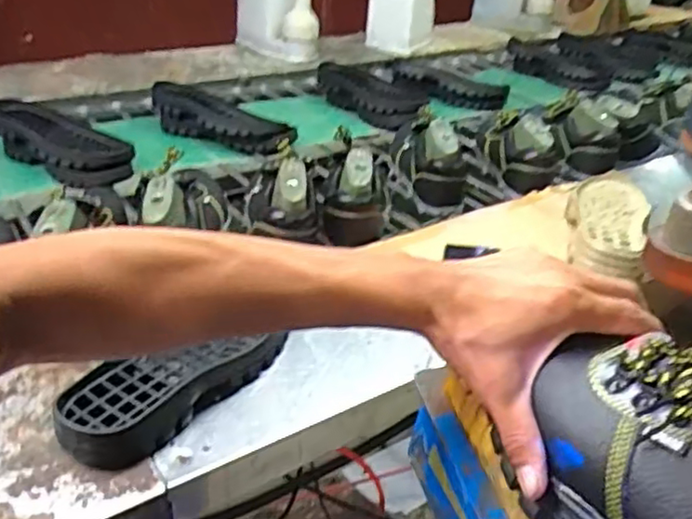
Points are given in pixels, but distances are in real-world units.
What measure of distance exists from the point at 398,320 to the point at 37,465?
1.121 ft

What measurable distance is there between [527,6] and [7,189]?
6.616 feet

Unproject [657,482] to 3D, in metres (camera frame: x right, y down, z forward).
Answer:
(0.151, 0.108, 0.318)

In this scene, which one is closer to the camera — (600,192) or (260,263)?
(260,263)

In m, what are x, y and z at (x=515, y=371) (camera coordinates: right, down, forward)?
(0.097, 0.064, 0.375)

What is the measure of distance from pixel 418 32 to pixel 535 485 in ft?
7.021

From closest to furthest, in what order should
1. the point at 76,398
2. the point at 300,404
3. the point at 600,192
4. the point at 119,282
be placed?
the point at 119,282
the point at 76,398
the point at 300,404
the point at 600,192

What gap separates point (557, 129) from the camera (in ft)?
4.241

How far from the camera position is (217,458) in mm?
559

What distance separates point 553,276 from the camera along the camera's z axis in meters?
0.394

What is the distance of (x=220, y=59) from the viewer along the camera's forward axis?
180.3 centimetres

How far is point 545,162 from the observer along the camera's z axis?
1108mm

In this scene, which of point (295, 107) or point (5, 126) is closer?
point (5, 126)

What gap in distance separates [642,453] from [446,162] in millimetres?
758

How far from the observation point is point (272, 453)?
580 millimetres

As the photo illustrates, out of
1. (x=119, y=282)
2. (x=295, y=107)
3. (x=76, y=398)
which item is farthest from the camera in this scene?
(x=295, y=107)

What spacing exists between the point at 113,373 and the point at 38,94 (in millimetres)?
1077

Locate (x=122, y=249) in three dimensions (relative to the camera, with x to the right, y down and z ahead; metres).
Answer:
(-0.123, -0.005, 0.362)

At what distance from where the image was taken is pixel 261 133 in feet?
4.289

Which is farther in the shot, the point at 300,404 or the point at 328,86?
the point at 328,86

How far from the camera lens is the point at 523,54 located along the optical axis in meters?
2.002

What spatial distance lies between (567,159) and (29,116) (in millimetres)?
977

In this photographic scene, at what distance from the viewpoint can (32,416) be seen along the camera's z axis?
58.6cm
